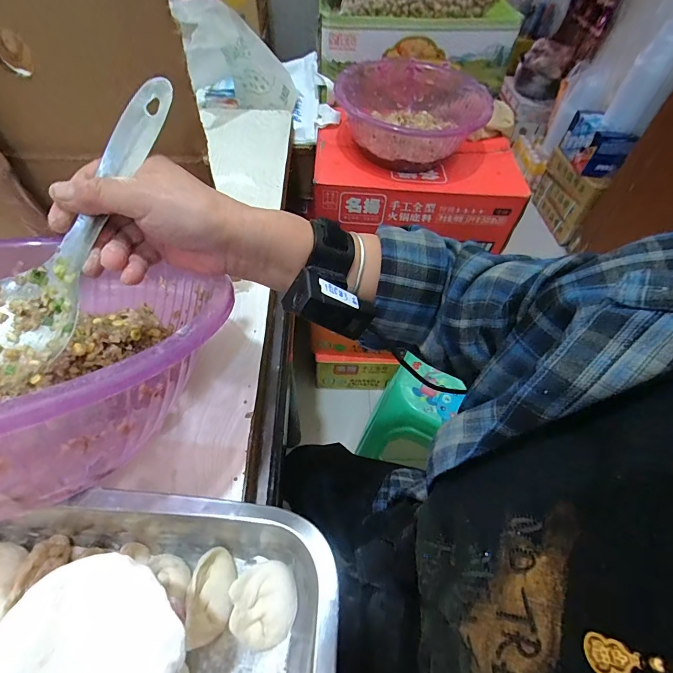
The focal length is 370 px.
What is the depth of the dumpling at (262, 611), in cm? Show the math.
Endpoints: (265, 560), (265, 651)
Actual span: about 6.4 cm
Apparent span = 651 - 560 = 91 px
Depth = focal length * actual span / apparent span = 370 * 6.4 / 91 = 26.0 cm
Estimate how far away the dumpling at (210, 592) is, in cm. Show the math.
Endpoints: (217, 546), (202, 646)
Actual span: about 7.2 cm
Apparent span = sqrt((217 - 202)^2 + (646 - 546)^2) = 101 px
Depth = focal length * actual span / apparent span = 370 * 7.2 / 101 = 26.4 cm
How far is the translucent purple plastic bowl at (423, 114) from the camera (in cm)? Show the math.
Endpoints: (335, 102), (493, 102)
Actual span: about 33.8 cm
Apparent span = 493 - 335 = 158 px
Depth = focal length * actual span / apparent span = 370 * 33.8 / 158 = 79.2 cm
